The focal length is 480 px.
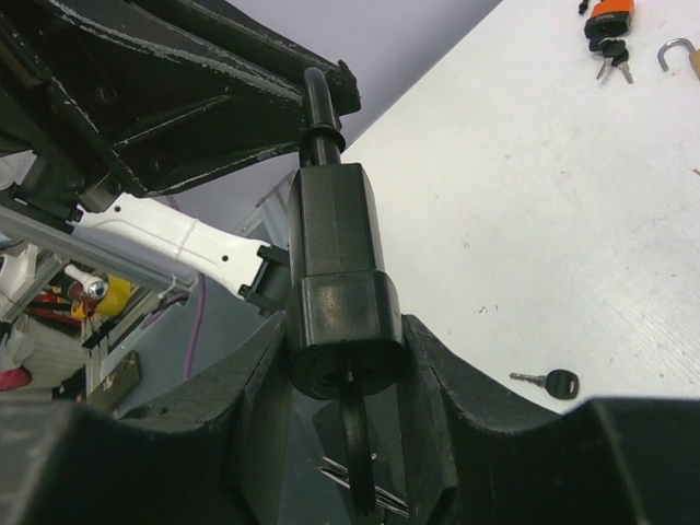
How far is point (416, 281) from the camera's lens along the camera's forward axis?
1.883 feet

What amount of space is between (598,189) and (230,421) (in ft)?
1.658

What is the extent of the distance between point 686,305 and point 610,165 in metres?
0.164

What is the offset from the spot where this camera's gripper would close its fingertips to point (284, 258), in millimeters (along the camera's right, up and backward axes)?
(-67, 22, -354)

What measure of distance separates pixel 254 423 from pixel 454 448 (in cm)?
3.7

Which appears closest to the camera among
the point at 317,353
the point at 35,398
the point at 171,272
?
the point at 317,353

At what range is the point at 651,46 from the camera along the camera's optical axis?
510 millimetres

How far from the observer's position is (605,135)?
0.502 m

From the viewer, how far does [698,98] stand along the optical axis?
1.503 feet

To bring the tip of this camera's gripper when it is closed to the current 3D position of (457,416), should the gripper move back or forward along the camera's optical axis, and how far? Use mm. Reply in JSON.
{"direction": "back", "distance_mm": 80}

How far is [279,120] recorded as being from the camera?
15.8 cm

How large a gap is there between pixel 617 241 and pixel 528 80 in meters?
0.253

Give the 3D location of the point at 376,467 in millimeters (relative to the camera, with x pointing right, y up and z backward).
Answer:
(28, -217, -500)

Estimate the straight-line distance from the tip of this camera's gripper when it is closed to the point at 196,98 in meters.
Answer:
0.089

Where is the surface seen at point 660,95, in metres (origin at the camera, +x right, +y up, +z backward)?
(0.321, 0.172, -0.482)

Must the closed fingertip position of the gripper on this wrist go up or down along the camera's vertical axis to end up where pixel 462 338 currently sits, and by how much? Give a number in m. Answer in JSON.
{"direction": "down", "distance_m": 0.064}

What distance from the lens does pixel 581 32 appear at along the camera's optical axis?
572 mm

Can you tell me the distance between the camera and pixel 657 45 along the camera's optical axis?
506 millimetres

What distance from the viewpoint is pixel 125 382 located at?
833mm

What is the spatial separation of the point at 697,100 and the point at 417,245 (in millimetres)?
323

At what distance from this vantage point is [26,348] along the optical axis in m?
2.221

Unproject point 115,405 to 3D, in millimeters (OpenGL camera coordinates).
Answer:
(-410, -250, -830)

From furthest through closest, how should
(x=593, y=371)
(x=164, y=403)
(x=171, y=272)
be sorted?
(x=171, y=272) > (x=593, y=371) > (x=164, y=403)

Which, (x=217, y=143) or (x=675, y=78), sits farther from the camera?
(x=675, y=78)

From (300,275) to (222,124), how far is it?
0.265 feet

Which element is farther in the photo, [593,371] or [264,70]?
[593,371]
